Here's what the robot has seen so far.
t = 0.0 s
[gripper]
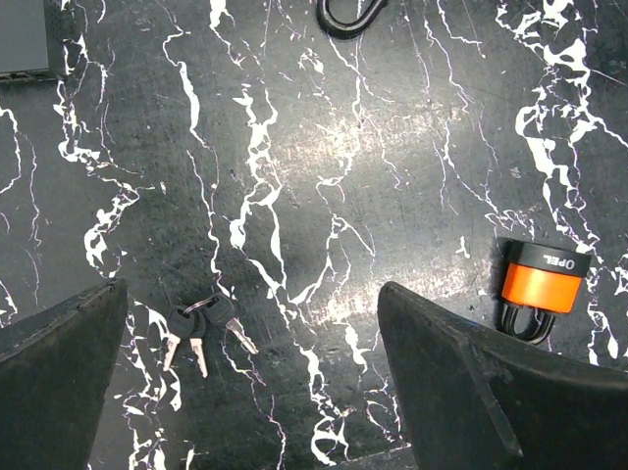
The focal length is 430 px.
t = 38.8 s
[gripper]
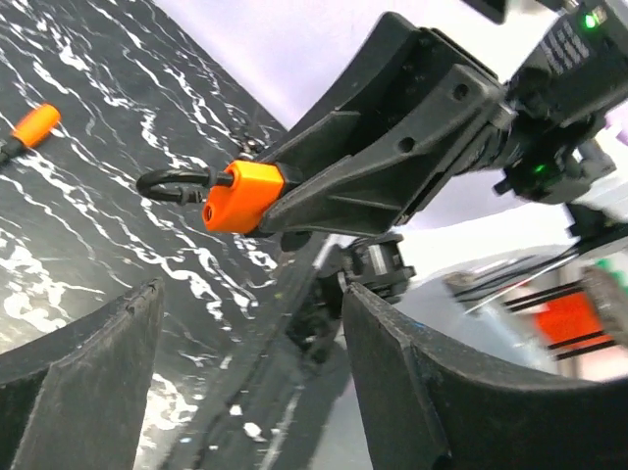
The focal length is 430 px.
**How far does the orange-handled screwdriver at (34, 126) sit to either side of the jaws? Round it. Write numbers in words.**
left: twenty-five centimetres

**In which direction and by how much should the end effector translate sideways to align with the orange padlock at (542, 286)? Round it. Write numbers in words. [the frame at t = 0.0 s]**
right: nineteen centimetres

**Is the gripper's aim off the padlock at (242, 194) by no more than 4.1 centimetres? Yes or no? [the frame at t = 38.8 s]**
yes

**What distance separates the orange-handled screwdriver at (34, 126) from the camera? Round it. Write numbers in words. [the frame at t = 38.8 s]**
forty-eight centimetres

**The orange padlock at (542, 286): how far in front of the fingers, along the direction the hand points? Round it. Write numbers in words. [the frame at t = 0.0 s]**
seven centimetres

